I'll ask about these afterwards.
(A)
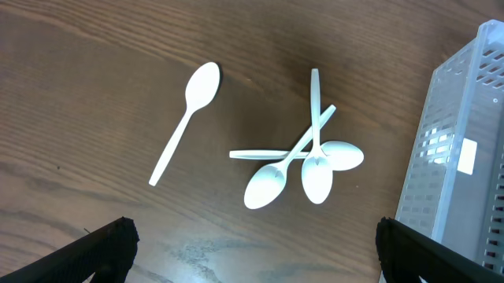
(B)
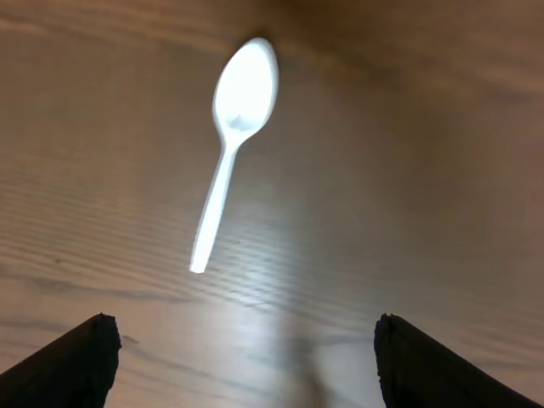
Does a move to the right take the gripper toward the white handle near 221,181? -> No
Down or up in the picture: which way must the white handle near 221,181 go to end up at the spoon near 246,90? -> up
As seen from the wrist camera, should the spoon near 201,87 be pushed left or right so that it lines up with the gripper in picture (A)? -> right
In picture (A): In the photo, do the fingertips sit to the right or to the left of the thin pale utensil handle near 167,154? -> right
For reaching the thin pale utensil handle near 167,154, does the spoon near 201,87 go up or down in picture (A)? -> down
